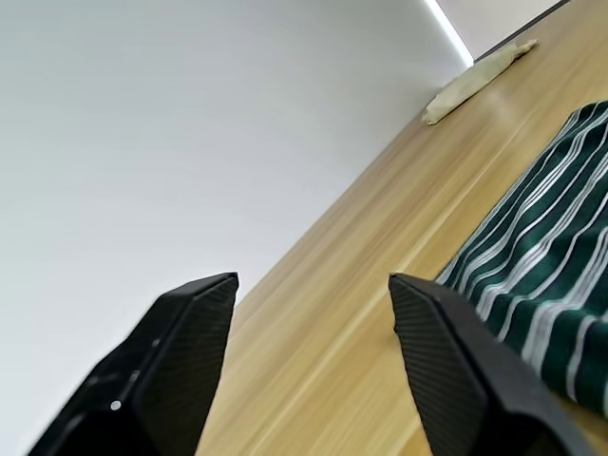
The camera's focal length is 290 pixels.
[INFO] pixel (344, 199) distance from lens: 77.2 cm.
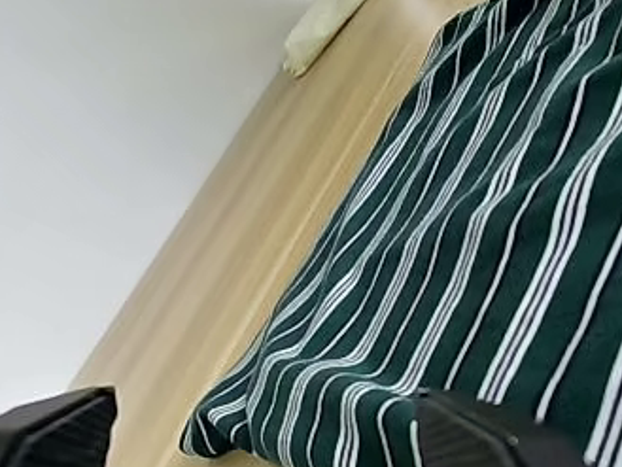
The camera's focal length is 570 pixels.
[INFO] pixel (556, 297) distance from lens: 16.6 cm.
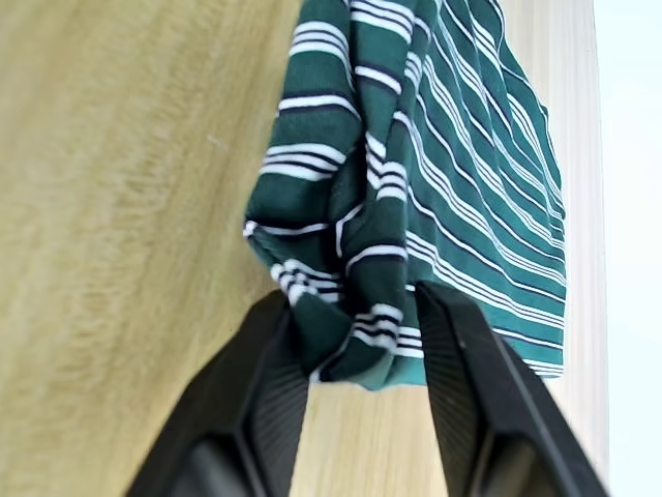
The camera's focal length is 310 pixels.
[INFO] pixel (367, 25) distance from lens: 11.1 cm.
